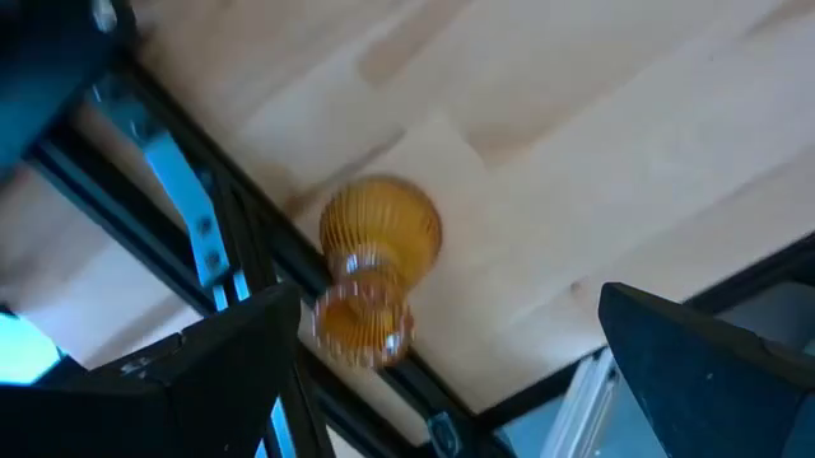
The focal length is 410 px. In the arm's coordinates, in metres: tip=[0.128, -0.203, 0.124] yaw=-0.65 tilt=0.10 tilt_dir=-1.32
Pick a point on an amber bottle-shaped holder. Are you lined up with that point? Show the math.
Amber bottle-shaped holder: at (380, 223)
Where the gripper would land: (410, 171)
Error right in the picture ≈ -0.018 m
Error up in the picture ≈ -0.023 m
Picture right, in the arm's axes = (cos(yaw), sin(yaw)) = (cos(-0.65), sin(-0.65)) = (0.796, -0.605)
Picture up, in the arm's axes = (-sin(yaw), cos(yaw)) = (0.605, 0.796)
Move = error right × picture right + error up × picture up = -0.018 × (0.796, -0.605) + (-0.023) × (0.605, 0.796) = (-0.028, -0.007) m
New position = tip + move = (0.128, -0.203) + (-0.028, -0.007) = (0.100, -0.210) m
Distance to move = √((-0.028)² + (-0.007)²) = 0.029 m
Lined up (within 0.02 m)? 0.029 ≥ 0.02, so no
